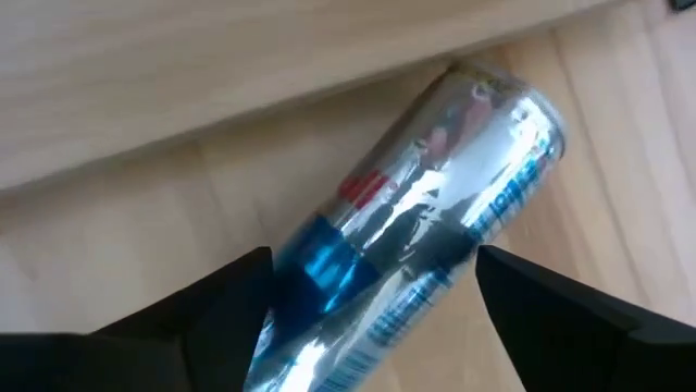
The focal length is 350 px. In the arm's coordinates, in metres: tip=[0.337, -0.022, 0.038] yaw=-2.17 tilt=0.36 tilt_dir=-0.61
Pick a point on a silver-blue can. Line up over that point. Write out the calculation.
Silver-blue can: pixel (419, 207)
Spot straight below the gripper: (379, 258)
Gap right in the image: about 0.011 m
Gap up in the image: about 0.016 m
Image right, in the arm's axes = (cos(yaw), sin(yaw)) = (cos(-2.17), sin(-2.17)) = (-0.564, -0.826)
Image up, in the arm's axes = (-sin(yaw), cos(yaw)) = (0.826, -0.564)
Move = gap right * image right + gap up * image up = 0.011 * (-0.564, -0.826) + 0.016 * (0.826, -0.564) = (0.007, -0.018) m
Target = tip + move = (0.337, -0.022) + (0.007, -0.018) = (0.344, -0.040) m
Distance to move = sqrt(0.007^2 + (-0.018)^2) = 0.019 m
Lined up to begin with (within 0.02 m)? 0.019 < 0.02, so yes
